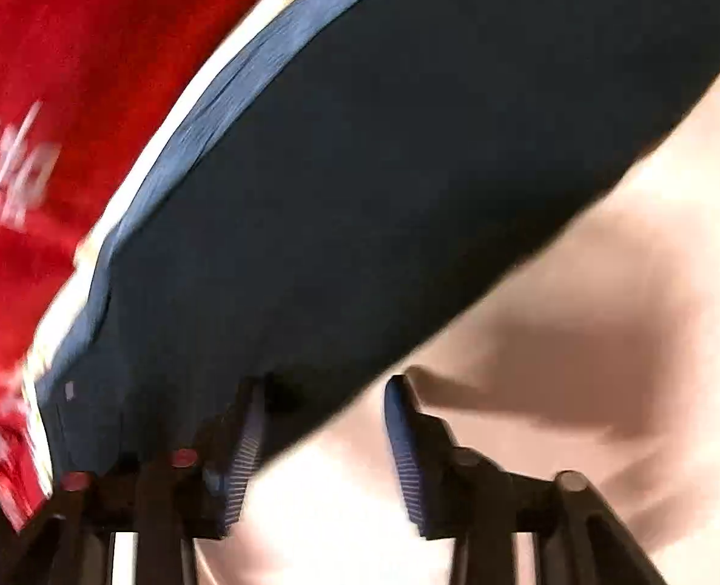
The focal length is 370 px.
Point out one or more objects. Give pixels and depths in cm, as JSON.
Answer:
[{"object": "sheet", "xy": [605, 304], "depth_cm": 10.7}, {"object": "pants", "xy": [423, 152], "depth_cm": 13.6}]

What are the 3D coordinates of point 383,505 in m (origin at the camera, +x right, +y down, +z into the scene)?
(0.011, 0.089, 0.139)

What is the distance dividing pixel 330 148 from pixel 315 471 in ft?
0.47

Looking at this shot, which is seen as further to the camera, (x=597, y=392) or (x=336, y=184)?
(x=336, y=184)

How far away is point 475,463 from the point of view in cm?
7.6

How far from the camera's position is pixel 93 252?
29.4 cm

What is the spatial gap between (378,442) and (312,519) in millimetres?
59

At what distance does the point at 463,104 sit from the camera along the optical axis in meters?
0.13

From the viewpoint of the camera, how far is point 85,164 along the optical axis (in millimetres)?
240

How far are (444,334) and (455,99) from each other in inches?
3.56

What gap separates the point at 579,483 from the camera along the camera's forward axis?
6.4 cm

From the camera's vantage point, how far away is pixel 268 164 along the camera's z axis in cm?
16.7

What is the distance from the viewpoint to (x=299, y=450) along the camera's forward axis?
0.16 m

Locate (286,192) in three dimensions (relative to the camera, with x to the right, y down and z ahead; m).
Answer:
(-0.033, -0.045, 0.162)

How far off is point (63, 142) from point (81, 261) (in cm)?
14.7

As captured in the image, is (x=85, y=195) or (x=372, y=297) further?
(x=85, y=195)

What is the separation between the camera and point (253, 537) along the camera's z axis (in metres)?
0.18
